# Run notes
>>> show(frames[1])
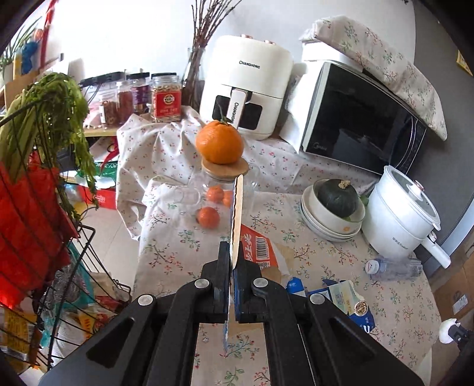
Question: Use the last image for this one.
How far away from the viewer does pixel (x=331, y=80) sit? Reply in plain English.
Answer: It's 11.8 in away.

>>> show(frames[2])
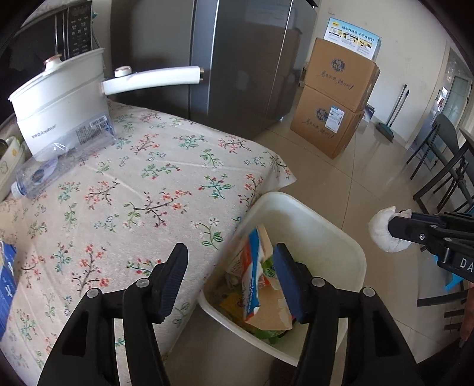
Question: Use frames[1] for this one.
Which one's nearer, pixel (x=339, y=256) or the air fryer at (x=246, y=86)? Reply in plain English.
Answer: It looks like pixel (x=339, y=256) is nearer.

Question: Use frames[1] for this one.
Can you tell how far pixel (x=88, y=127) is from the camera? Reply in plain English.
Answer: Depth: 18.5 in.

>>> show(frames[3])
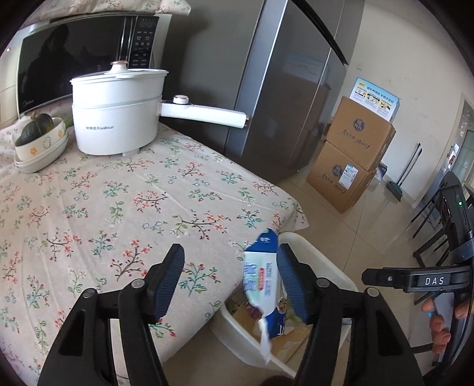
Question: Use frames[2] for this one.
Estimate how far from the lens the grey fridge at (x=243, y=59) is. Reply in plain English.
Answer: It's 16.4 in away.

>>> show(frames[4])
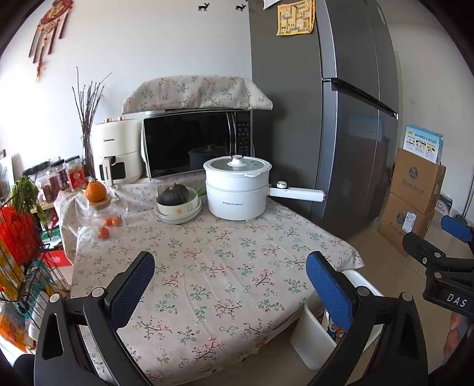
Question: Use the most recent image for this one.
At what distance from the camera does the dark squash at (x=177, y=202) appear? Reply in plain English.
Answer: About 23.9 in from the camera.

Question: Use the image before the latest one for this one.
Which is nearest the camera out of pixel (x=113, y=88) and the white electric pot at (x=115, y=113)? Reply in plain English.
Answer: That would be pixel (x=113, y=88).

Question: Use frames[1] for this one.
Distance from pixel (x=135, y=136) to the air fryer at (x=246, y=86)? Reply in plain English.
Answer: About 13.2 in, straight-line.

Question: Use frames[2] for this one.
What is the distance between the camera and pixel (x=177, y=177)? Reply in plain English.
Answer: It's roughly 9.2 in from the lens.

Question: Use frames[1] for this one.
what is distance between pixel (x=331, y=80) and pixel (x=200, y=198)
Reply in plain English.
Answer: Close to 16.1 in.

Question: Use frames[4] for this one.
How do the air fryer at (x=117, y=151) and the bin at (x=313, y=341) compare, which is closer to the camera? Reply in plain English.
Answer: The bin is closer.

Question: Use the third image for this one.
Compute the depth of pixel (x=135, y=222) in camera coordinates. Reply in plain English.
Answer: Estimated at 9.0 in.

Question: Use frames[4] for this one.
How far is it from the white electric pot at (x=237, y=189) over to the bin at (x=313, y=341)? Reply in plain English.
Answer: Looks like 19.8 in.

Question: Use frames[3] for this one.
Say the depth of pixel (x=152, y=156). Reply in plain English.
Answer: 14.1 in from the camera.

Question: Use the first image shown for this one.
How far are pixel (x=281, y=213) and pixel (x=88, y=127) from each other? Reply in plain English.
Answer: Just about 27.9 in.

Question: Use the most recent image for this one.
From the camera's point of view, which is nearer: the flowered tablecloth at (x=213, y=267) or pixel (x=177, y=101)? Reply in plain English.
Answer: Looks like the flowered tablecloth at (x=213, y=267).

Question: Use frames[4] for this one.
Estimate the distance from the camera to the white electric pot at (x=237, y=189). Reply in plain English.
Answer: About 22.5 in from the camera.

